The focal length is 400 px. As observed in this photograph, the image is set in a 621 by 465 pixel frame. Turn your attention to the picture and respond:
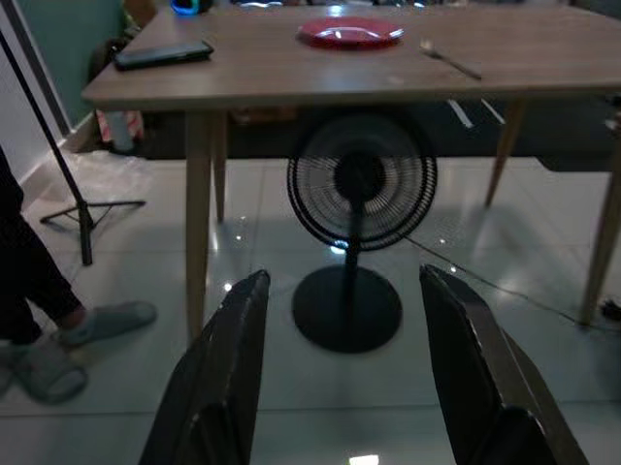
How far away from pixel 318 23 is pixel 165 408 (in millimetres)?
930

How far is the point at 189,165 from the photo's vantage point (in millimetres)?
694

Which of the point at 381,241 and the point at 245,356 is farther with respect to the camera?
the point at 381,241

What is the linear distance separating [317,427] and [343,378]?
13.7cm

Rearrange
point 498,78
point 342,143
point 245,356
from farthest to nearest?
point 342,143 → point 498,78 → point 245,356

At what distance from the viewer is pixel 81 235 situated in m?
1.299

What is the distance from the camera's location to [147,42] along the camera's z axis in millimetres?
784

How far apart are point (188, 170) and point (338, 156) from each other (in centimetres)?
31.1

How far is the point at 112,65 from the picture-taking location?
0.659m

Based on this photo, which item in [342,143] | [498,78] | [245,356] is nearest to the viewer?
[245,356]

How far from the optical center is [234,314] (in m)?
0.084

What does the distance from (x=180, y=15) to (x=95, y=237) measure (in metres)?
0.802

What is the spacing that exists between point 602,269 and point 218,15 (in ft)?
3.782

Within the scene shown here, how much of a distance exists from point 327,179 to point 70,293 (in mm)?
693

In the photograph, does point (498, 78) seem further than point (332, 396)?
No

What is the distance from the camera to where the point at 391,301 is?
1141 millimetres

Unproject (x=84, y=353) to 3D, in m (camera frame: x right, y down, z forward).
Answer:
(-0.580, 0.310, 1.001)

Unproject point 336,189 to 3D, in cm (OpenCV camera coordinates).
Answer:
(4.8, -9.1, 87.1)

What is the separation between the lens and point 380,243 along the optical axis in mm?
890

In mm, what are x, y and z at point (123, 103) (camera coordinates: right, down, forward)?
(-265, -179, 552)

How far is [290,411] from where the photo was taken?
35.50 inches

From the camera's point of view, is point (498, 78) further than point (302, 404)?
No

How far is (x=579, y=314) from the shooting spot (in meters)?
1.104
